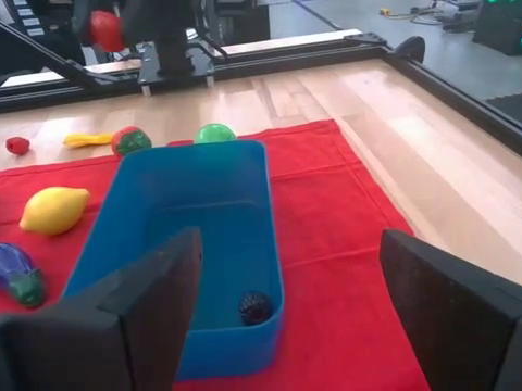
**Question:** Which half of the frame is the worse place to drop a tool that must not touch the lemon, left or right?
**Answer:** left

**Question:** If someone slid the lemon farther out on the gripper's same side, would it move right or left as seen by the camera?
**Answer:** left

